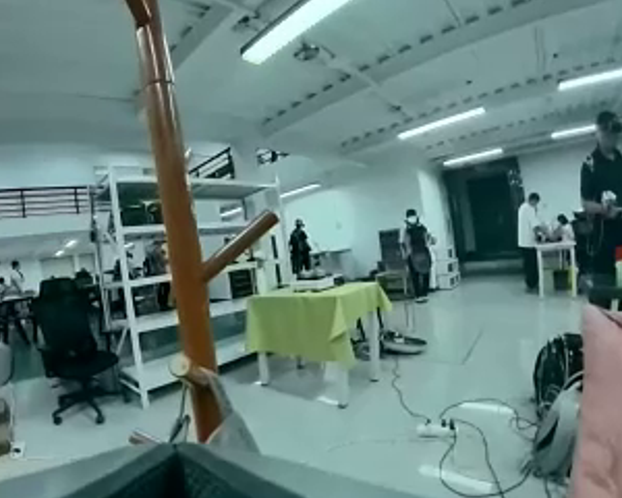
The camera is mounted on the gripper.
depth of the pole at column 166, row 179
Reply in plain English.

Around 0.9 ft.

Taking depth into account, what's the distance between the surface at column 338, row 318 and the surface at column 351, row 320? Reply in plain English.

Around 0.4 ft, point to point.

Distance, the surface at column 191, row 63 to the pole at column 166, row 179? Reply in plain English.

Roughly 8.0 ft in a straight line.

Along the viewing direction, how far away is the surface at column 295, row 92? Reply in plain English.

11.1 ft from the camera.

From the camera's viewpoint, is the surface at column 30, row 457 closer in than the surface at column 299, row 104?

yep

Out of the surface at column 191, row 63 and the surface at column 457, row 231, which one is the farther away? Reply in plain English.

The surface at column 457, row 231, by depth.

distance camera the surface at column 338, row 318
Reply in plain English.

I'd estimate 6.2 ft.

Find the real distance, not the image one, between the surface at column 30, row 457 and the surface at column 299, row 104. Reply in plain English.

Close to 13.6 ft.

